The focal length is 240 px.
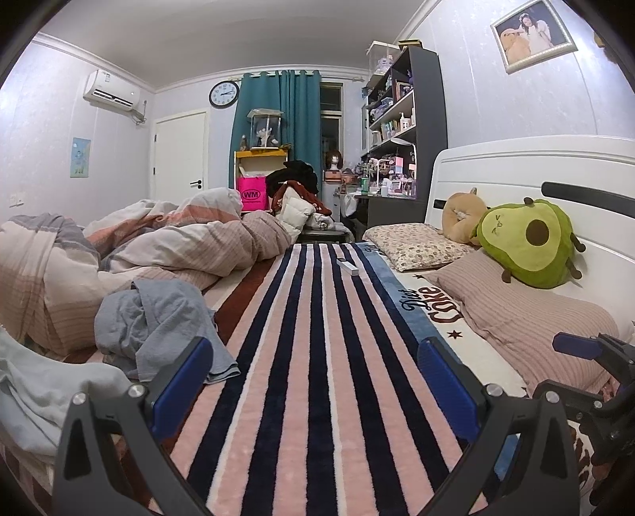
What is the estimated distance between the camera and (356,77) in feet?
8.06

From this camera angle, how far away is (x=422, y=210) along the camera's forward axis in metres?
1.48

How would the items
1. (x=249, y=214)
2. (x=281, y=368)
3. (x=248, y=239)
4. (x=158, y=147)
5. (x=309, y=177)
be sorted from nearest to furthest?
1. (x=281, y=368)
2. (x=248, y=239)
3. (x=249, y=214)
4. (x=309, y=177)
5. (x=158, y=147)

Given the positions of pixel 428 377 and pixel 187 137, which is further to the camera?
pixel 187 137

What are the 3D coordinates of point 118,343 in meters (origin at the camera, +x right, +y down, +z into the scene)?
(-0.329, 0.127, 0.293)

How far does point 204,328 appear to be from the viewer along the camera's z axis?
46.5cm

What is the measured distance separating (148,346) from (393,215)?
147.5 cm

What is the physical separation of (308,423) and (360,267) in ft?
2.42

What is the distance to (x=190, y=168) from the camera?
2.73m

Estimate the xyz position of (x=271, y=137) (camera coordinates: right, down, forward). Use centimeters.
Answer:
(-51.1, -150.6, 251.3)

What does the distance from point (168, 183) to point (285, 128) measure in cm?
173.2

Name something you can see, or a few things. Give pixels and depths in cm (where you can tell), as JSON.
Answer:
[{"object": "striped blanket", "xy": [317, 357], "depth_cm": 43.9}, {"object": "bunched striped duvet", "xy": [139, 246], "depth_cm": 54.5}, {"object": "avocado plush", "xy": [531, 242]}, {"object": "pale garment", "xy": [43, 389]}, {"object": "small white box", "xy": [348, 266], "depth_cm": 92.9}]

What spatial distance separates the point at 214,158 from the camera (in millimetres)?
2721

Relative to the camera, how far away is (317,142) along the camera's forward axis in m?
2.66

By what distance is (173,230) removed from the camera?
0.63 meters

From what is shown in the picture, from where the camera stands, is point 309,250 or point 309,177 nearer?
point 309,250

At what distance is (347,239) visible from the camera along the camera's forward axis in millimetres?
2038

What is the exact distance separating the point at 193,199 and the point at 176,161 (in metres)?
2.68
